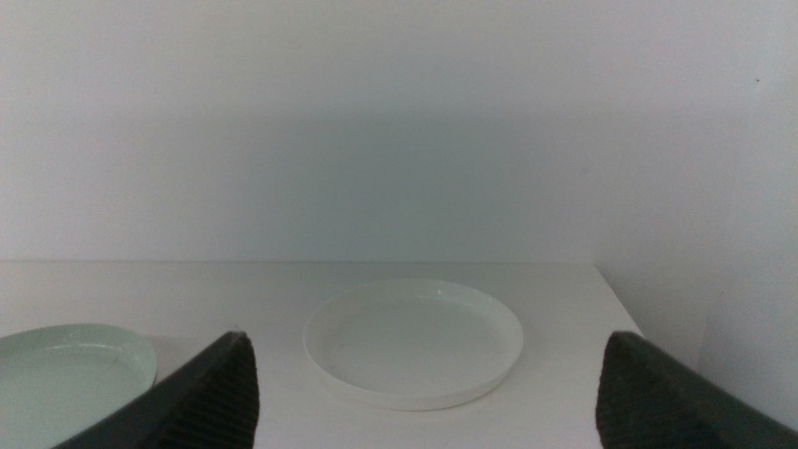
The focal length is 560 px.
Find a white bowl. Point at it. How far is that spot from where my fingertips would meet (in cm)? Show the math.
Where the fingertips would meet: at (425, 379), depth ≈ 11.9 cm
White bowl: at (414, 342), depth ≈ 49.9 cm
Forward = object depth - fingertip depth = 49.9 - 11.9 = 38.0 cm
Right of the fingertips ≈ 1.4 cm
Down from the fingertips ≈ 7.0 cm
Total distance = √(forward² + right² + down²) = √(38.0² + 1.4² + 7.0²) = 38.7 cm
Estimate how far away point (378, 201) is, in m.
0.635
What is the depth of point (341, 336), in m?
0.512
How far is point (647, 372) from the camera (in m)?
0.099
